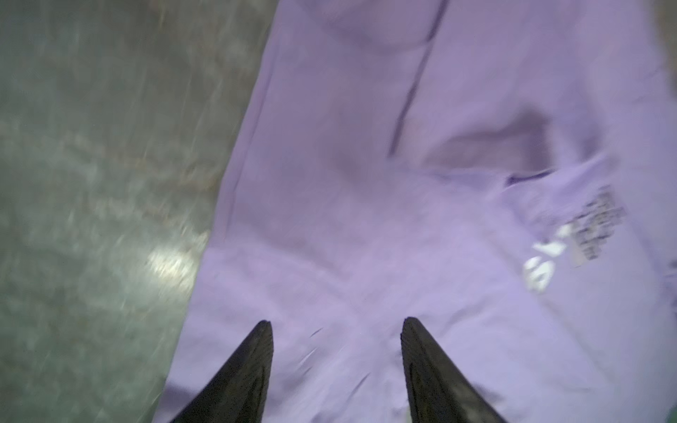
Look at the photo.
The camera is separated from the surface at x=254, y=259 by 14 cm.
The camera is separated from the surface at x=461, y=182 by 17 cm.
Measured from the camera, the surface at x=141, y=60 is 11 cm away.
Depth-wise, of the surface at x=85, y=187 and the surface at x=558, y=308, the nearer is the surface at x=85, y=187.
Seen from the camera, the surface at x=62, y=197 lies at a depth of 11 cm.
